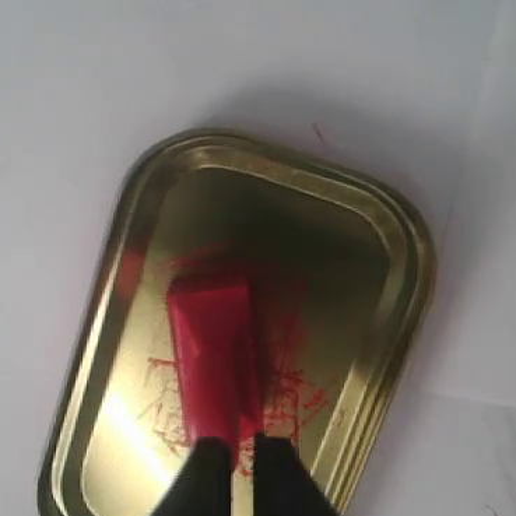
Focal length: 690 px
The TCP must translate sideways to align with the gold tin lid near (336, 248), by 2.6cm to the right.
